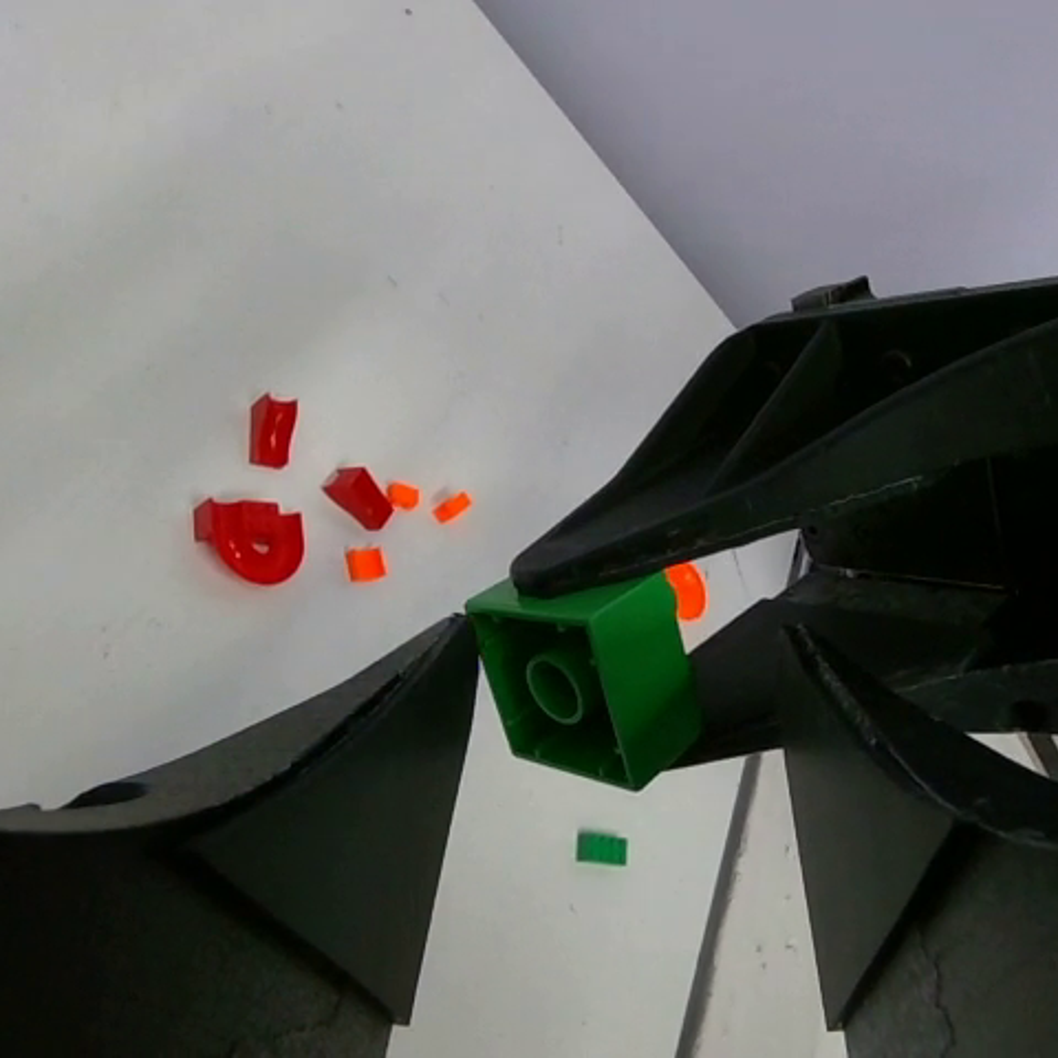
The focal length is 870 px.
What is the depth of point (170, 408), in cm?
40.1
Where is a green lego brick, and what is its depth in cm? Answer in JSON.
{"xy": [589, 677], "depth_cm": 14.2}
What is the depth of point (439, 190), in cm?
58.2
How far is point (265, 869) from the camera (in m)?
0.07
